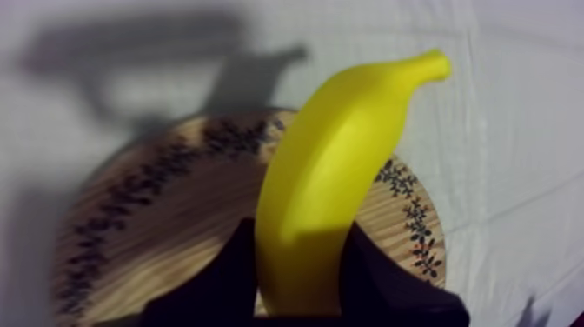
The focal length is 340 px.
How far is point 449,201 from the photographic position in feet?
0.917

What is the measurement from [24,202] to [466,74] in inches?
14.69

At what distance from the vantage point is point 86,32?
0.569 ft

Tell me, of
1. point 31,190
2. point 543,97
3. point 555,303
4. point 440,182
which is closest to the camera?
point 31,190

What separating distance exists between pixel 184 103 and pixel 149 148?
0.120ft

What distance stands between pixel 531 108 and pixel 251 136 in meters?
0.320

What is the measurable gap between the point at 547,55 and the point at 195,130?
16.45 inches

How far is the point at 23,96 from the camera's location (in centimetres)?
16.5

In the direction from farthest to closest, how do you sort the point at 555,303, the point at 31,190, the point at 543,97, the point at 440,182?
the point at 555,303 > the point at 543,97 > the point at 440,182 > the point at 31,190

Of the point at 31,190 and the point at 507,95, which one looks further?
the point at 507,95

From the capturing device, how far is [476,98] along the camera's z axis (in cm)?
28.0

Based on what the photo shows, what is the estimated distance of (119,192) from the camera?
18.5 centimetres

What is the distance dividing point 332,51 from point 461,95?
0.133 meters

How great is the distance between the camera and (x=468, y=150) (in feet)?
0.924

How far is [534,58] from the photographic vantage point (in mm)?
308

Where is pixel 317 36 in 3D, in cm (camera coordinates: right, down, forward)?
(1.8, -9.2, 22.6)

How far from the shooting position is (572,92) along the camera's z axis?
1.123ft

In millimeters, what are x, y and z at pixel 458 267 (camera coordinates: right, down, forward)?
(164, 100, 292)

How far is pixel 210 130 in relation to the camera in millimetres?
197

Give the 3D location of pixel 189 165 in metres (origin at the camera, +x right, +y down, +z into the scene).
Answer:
(-0.061, 0.000, 0.197)

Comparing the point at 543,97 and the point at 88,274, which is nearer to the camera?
the point at 88,274

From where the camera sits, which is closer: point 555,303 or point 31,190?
point 31,190

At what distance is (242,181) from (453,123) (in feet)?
0.626
